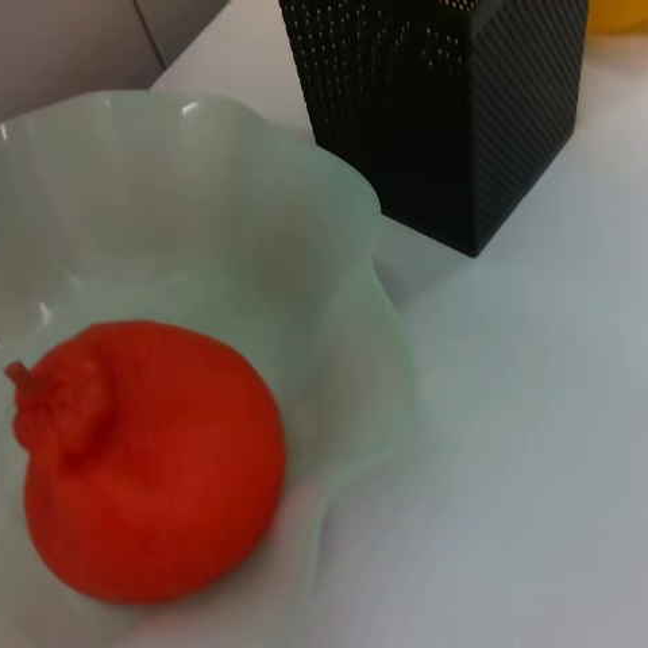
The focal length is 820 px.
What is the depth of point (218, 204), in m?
0.297
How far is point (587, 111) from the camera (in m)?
0.327
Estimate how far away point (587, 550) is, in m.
0.244
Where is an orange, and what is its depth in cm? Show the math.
Location: (149, 466)
Endpoints: (134, 321), (170, 600)
Size in pixels = sqrt((170 - 134)^2 + (600 - 321)^2) = 281 px
Real size ≈ 8.2 cm
Distance = focal length * real size / size in pixels = 820 * 8.2 / 281 = 23.9 cm
